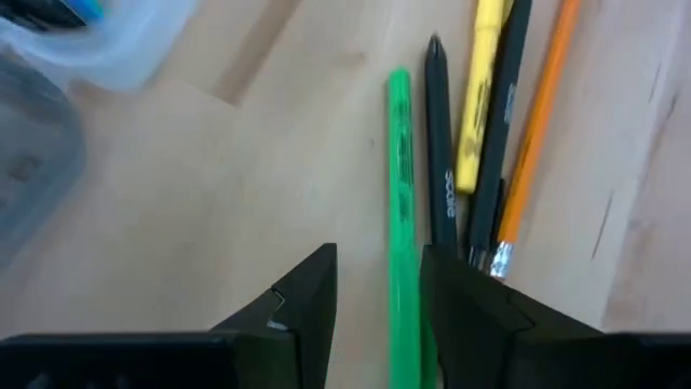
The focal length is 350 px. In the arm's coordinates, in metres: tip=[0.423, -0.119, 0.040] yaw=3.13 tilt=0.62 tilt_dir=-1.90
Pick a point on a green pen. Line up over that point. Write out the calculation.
Green pen: at (400, 217)
Spot straight below the gripper: (357, 264)
Gap right in the picture ≈ 0.015 m
Gap up in the picture ≈ 0.017 m
Picture right, in the arm's axes = (cos(yaw), sin(yaw)) = (cos(3.13), sin(3.13)) = (-1.000, 0.012)
Picture up, in the arm's axes = (-sin(yaw), cos(yaw)) = (-0.012, -1.000)
Move = gap right × picture right + gap up × picture up = 0.015 × (-1.000, 0.012) + 0.017 × (-0.012, -1.000) = (-0.015, -0.017) m
Goal = tip + move = (0.423, -0.119) + (-0.015, -0.017) = (0.408, -0.136) m
Distance to move = √((-0.015)² + (-0.017)²) = 0.023 m
Lined up already (within 0.02 m)? 0.023 ≥ 0.02, so no
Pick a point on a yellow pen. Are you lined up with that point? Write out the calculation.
Yellow pen: at (481, 98)
Spot straight below the gripper: (357, 264)
Gap right in the picture ≈ 0.053 m
Gap up in the picture ≈ 0.071 m
Picture right, in the arm's axes = (cos(yaw), sin(yaw)) = (cos(3.13), sin(3.13)) = (-1.000, 0.012)
Picture up, in the arm's axes = (-sin(yaw), cos(yaw)) = (-0.012, -1.000)
Move = gap right × picture right + gap up × picture up = 0.053 × (-1.000, 0.012) + 0.071 × (-0.012, -1.000) = (-0.054, -0.070) m
Goal = tip + move = (0.423, -0.119) + (-0.054, -0.070) = (0.369, -0.189) m
Distance to move = √((-0.054)² + (-0.070)²) = 0.088 m
Lined up (within 0.02 m)? 0.088 ≥ 0.02, so no
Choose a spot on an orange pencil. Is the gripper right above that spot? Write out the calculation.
Orange pencil: at (534, 130)
Spot straight below the gripper: (357, 264)
Gap right in the picture ≈ 0.082 m
Gap up in the picture ≈ 0.061 m
Picture right, in the arm's axes = (cos(yaw), sin(yaw)) = (cos(3.13), sin(3.13)) = (-1.000, 0.012)
Picture up, in the arm's axes = (-sin(yaw), cos(yaw)) = (-0.012, -1.000)
Move = gap right × picture right + gap up × picture up = 0.082 × (-1.000, 0.012) + 0.061 × (-0.012, -1.000) = (-0.083, -0.060) m
Goal = tip + move = (0.423, -0.119) + (-0.083, -0.060) = (0.340, -0.179) m
Distance to move = √((-0.083)² + (-0.060)²) = 0.102 m
Lined up (within 0.02 m)? 0.102 ≥ 0.02, so no
